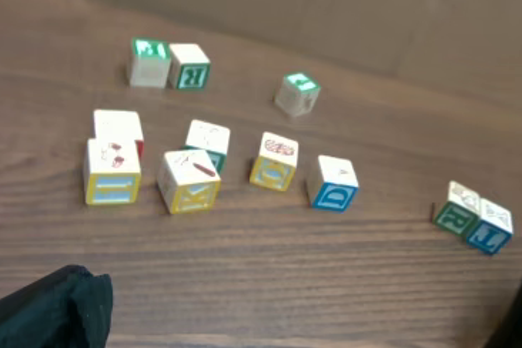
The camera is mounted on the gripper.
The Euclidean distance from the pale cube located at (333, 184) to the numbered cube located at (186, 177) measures 113 millimeters.
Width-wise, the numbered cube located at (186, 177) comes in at 44 millimeters.
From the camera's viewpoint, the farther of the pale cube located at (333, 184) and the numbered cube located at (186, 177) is the pale cube.
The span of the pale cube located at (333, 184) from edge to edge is 39 millimeters.
